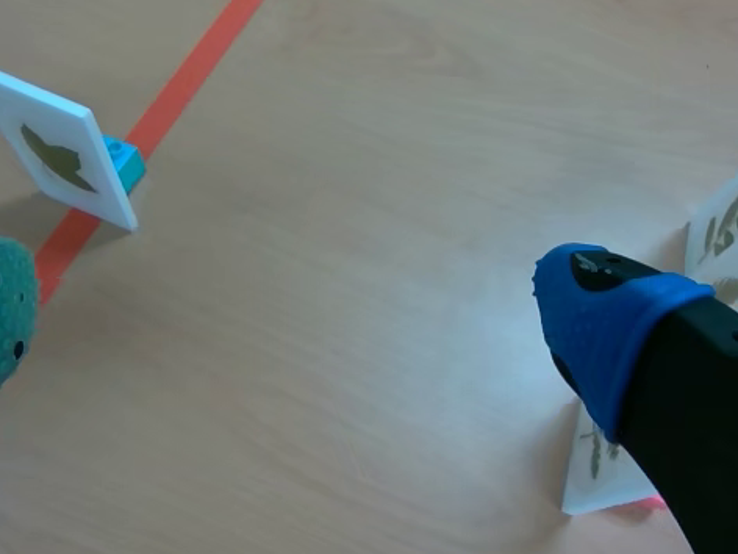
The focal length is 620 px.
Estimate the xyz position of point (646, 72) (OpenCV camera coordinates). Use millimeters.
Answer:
(172, -126, 377)

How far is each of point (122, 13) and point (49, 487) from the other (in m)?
0.297

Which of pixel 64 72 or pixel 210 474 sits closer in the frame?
pixel 210 474

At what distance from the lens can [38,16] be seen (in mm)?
390

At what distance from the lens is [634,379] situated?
92 mm

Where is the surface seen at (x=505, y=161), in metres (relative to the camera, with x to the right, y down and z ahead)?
(0.077, -0.065, 0.348)

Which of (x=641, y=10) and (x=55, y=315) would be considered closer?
(x=55, y=315)

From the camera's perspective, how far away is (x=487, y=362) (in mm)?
299

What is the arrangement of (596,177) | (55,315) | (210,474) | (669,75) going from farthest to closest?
(669,75)
(596,177)
(55,315)
(210,474)

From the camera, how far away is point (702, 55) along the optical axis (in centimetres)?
38.3

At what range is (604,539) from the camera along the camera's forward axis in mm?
268

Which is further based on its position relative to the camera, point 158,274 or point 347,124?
point 347,124

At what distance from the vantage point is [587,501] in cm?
24.4

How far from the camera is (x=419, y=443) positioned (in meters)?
0.283

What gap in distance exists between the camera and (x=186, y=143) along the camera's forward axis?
1.149 ft

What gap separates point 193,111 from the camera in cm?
36.0

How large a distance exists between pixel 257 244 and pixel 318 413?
0.313 feet

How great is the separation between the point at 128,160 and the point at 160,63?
0.091 m

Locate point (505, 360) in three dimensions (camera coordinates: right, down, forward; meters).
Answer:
(0.066, 0.040, 0.300)

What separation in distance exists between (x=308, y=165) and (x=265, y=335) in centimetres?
10.3

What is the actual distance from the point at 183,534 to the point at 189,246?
0.141 m

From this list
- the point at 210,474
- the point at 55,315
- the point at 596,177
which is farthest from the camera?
the point at 596,177

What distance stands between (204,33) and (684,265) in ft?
1.040
